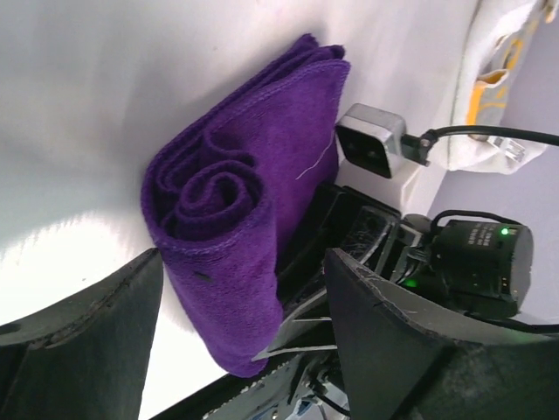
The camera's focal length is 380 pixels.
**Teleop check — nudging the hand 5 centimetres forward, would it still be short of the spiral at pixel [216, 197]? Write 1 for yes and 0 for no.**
0

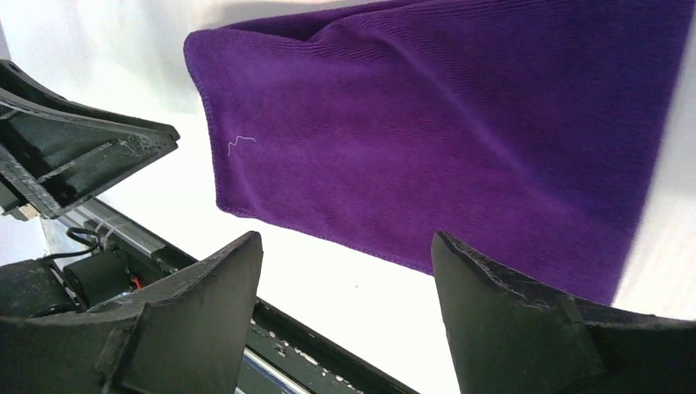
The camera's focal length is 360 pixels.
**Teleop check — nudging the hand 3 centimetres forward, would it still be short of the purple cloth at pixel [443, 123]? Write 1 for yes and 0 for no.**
1

